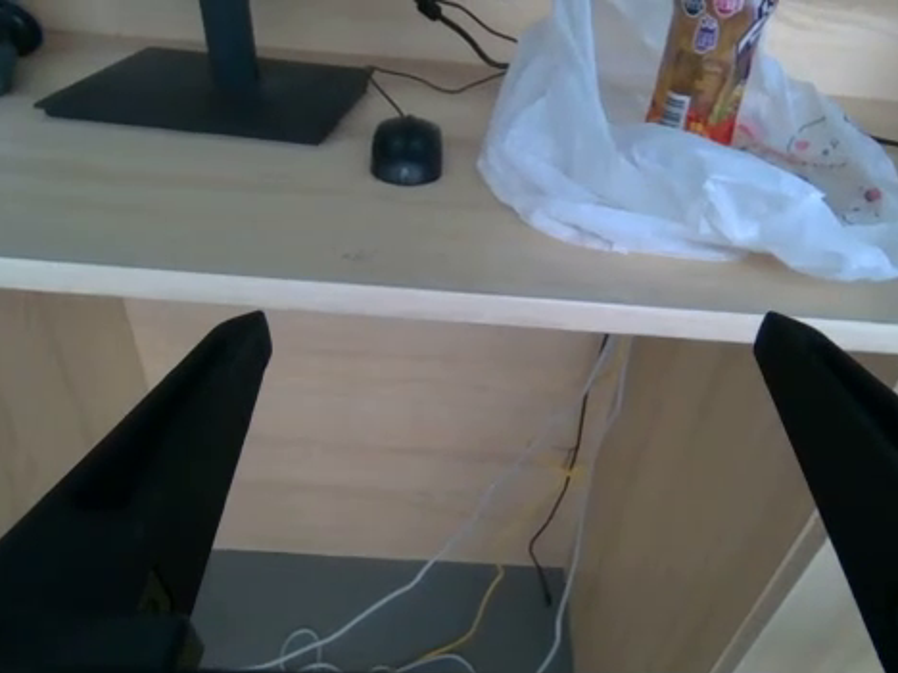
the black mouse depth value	42 centimeters.
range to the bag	36 centimeters.
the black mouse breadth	5 centimeters.
